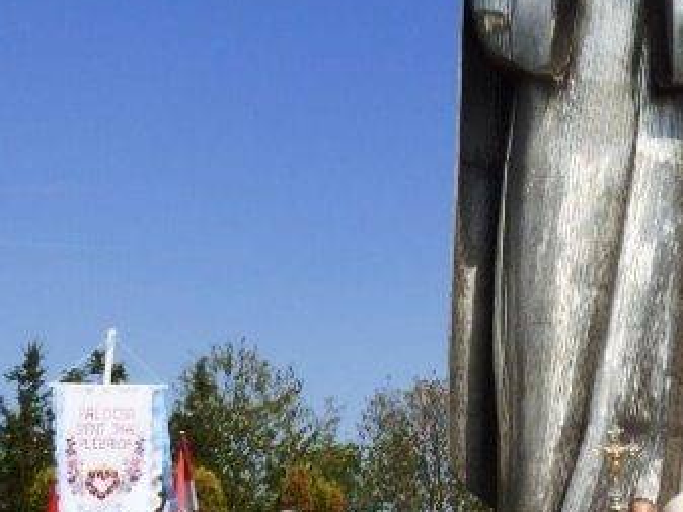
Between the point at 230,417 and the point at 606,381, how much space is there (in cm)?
2202

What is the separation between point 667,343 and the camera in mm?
8703

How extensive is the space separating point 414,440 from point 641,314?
76.9 feet

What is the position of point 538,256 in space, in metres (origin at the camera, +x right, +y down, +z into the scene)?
(1.25, 0.00, 8.87)

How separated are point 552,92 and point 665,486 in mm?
2659

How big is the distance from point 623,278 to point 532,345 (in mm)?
714

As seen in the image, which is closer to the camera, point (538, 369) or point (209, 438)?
point (538, 369)

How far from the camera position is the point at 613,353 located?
8.59 meters

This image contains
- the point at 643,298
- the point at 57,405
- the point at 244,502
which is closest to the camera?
the point at 643,298

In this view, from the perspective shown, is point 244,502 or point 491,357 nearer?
point 491,357

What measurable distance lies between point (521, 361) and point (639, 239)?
1.08m

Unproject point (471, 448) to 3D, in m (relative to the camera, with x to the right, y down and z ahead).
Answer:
(0.87, 1.30, 9.41)

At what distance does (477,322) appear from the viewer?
954cm

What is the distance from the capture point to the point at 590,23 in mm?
9089

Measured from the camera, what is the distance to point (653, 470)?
8.54 m

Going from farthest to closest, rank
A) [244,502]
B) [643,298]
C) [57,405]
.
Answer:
[244,502]
[57,405]
[643,298]

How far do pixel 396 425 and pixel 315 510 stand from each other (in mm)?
7506

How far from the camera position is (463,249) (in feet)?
31.6

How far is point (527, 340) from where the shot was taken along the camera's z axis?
8801 mm

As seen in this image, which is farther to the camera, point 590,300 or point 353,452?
point 353,452

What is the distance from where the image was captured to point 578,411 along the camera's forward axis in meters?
8.63

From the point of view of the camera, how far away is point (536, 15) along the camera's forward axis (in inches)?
352

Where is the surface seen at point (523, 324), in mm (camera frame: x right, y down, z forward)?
(1155, 437, 8853)
